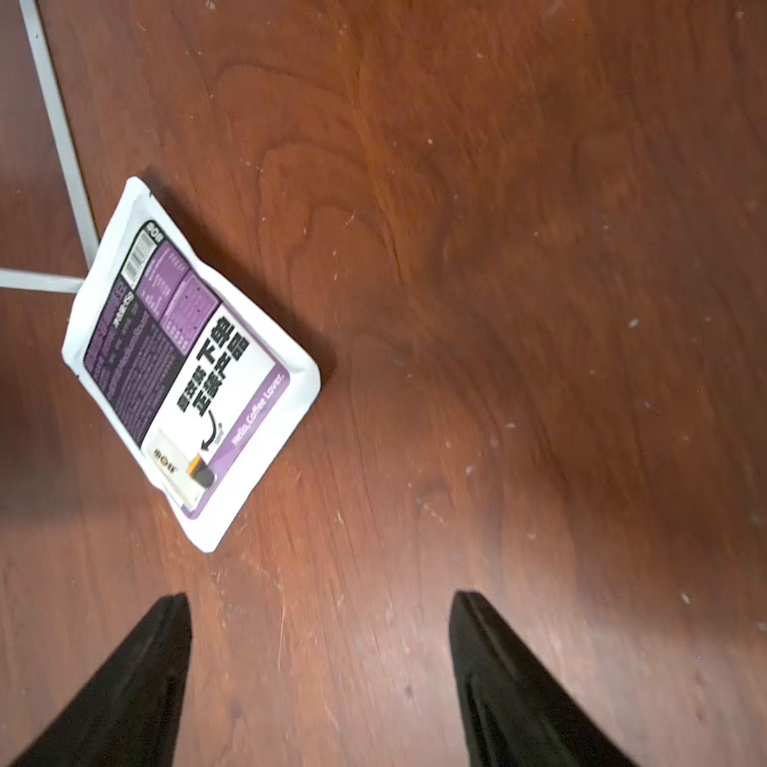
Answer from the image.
**Question:** Estimate depth: the bag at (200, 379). Answer in a sentence.
**Answer:** It's about 6.6 inches away.

**Question:** If I want the fingers aimed exactly at the bag, how do I shift them without going forward? Answer in a sentence.
**Answer:** Translate 1.9 inches to the left and 0.5 inches up.

